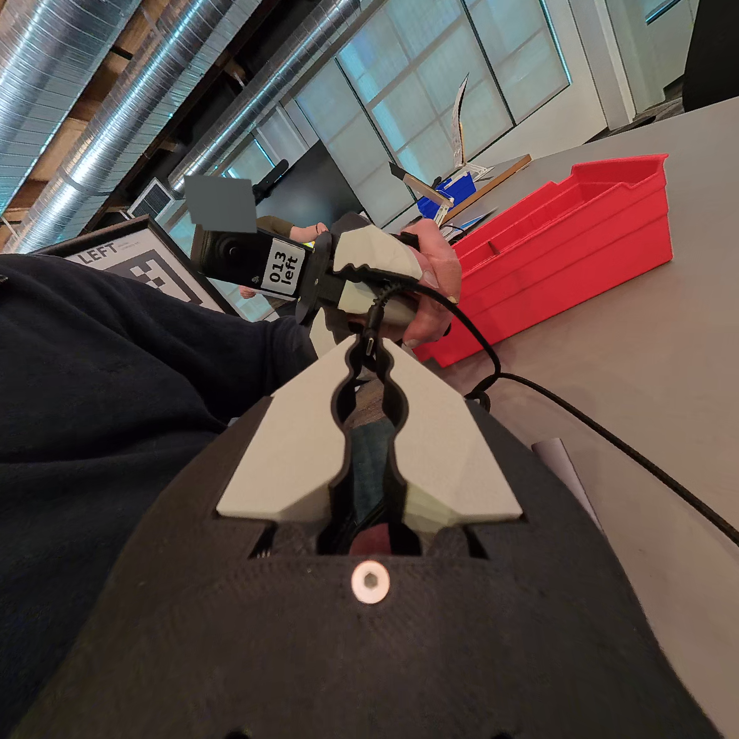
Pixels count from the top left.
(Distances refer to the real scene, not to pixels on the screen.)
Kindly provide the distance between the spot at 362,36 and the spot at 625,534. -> about 5656 mm
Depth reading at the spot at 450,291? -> about 196 mm
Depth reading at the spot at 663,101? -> about 3619 mm
